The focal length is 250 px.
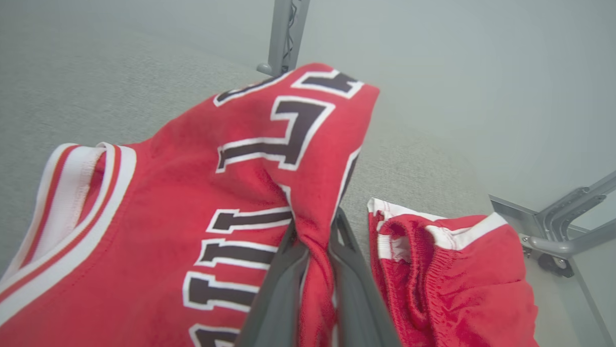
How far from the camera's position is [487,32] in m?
0.50

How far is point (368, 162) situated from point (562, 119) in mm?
623

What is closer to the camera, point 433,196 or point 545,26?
point 433,196

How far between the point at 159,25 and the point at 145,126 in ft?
1.71

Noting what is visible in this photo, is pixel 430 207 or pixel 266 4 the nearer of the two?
pixel 430 207

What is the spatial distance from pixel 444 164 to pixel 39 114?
48.1cm

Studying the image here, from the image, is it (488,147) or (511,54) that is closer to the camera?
(511,54)

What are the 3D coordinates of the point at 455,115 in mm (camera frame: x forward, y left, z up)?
(639, -384, 150)

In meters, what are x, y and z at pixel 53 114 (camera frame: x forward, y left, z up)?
(0.237, 0.247, 0.057)

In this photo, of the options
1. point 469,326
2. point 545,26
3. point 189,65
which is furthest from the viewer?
point 545,26

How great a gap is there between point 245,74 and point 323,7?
29.5 centimetres

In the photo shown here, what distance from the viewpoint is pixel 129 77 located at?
12.20 inches

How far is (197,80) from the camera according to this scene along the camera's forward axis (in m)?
0.34

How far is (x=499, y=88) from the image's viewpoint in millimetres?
568

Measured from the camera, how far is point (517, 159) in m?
0.68

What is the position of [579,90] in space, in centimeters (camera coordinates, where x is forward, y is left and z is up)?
(52.6, -61.7, 18.9)

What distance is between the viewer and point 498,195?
780 millimetres

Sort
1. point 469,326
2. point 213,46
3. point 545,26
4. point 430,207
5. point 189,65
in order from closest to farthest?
1. point 469,326
2. point 430,207
3. point 189,65
4. point 545,26
5. point 213,46

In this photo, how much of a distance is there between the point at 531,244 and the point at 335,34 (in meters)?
0.82

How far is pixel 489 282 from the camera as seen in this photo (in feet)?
0.56

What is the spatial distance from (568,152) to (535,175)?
0.327 ft

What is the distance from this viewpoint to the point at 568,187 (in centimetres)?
69.8

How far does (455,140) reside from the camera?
686mm
